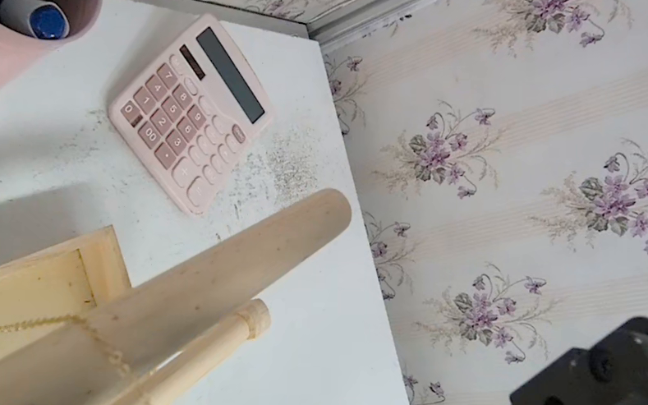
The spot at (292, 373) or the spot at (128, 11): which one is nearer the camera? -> the spot at (128, 11)
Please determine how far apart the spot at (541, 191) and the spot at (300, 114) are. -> approximately 31.4 cm
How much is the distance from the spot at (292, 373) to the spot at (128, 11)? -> approximately 36.1 cm
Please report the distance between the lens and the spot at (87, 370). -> approximately 10.7 cm
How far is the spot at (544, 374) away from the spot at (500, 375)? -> approximately 65.8 cm
